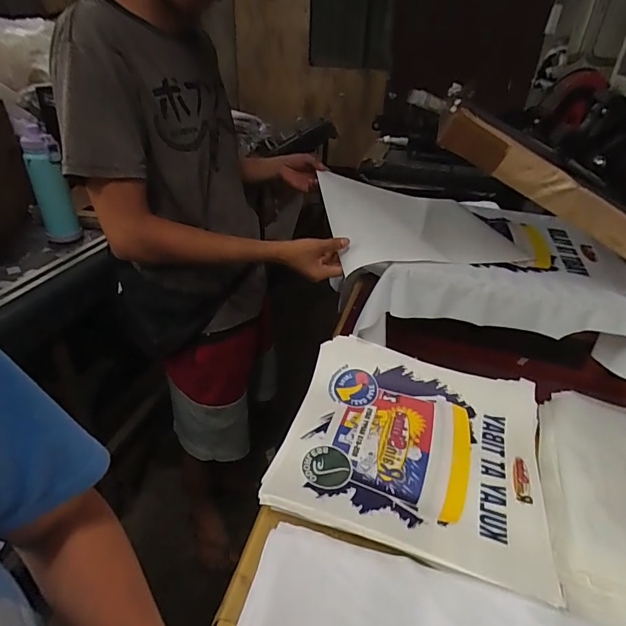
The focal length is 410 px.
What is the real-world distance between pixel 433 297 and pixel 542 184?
0.220 m

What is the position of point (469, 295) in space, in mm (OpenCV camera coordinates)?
(247, -27, 650)

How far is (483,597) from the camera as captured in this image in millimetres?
468

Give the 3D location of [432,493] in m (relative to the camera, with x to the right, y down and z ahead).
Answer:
(0.165, 0.250, 0.573)

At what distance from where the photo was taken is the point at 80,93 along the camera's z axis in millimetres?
570

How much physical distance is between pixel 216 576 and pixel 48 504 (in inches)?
43.00

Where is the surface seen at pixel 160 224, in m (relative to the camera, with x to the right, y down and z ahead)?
(-0.237, -0.138, 0.643)

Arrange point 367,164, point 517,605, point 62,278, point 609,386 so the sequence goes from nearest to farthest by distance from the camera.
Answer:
point 517,605
point 609,386
point 62,278
point 367,164

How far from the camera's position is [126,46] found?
580 mm

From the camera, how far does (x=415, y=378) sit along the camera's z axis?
2.387 feet

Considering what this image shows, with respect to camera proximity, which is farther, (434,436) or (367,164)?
(367,164)

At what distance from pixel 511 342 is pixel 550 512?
10.76 inches

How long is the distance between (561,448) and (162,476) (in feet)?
3.657

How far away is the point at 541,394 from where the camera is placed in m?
0.750

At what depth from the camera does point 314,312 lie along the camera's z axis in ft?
5.108

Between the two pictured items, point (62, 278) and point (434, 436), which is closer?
point (434, 436)

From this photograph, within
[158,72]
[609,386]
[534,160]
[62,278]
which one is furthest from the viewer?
[62,278]

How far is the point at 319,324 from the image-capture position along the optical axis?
155.3 centimetres

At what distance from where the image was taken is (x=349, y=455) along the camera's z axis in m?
0.623

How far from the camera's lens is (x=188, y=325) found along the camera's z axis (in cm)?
80.9

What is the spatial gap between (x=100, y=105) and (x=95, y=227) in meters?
0.631

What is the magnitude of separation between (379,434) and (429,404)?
0.112 meters

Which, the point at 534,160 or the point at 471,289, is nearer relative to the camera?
the point at 534,160
